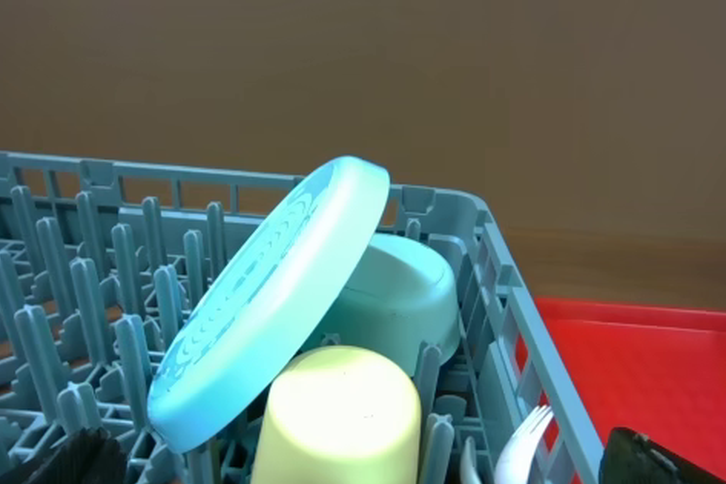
1. Please estimate how far the white fork at (x=528, y=446) lies ahead of the gripper tips along its pointing axis. Answer in a sentence.
In the pointing direction, the distance still to close between the jaws and the white fork at (x=528, y=446) is 98 mm.
2. Left or right: which way must the jaws travel to line up with the white fork at (x=528, y=446)? Answer in a sentence.
To grasp the white fork at (x=528, y=446), the jaws have to slide right.
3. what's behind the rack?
a plain brown surface
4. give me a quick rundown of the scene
A blue-grey plastic dish rack with upright prongs holds a tilted light blue plate, a pale yellow cup, a teal bowl-like dish and a white fork. A red tray-like surface sits to the right of the rack. Dark gripper tips show at the bottom corners.
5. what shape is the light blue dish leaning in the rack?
round and shallow, with a raised rim
